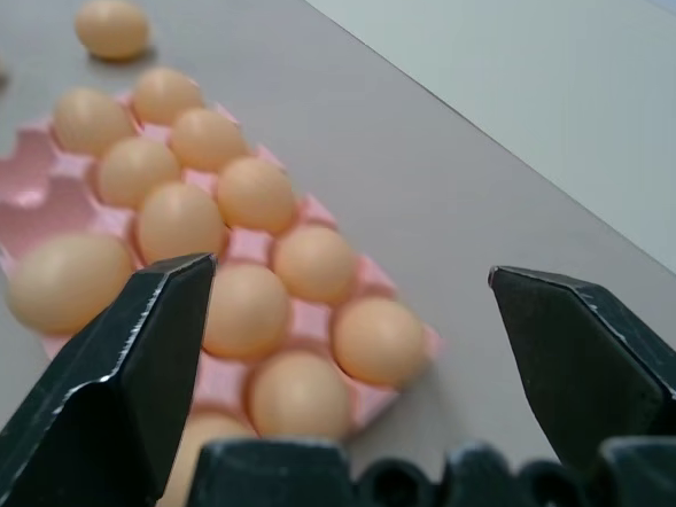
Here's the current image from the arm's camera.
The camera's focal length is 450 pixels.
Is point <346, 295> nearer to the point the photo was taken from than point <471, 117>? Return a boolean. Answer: true
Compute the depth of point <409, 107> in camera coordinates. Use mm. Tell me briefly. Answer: Roughly 358 mm.
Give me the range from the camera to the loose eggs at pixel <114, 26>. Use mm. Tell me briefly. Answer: 311 mm.
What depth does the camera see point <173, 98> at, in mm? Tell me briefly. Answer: About 262 mm from the camera.
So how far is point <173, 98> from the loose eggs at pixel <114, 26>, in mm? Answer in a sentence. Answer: The distance is about 105 mm.
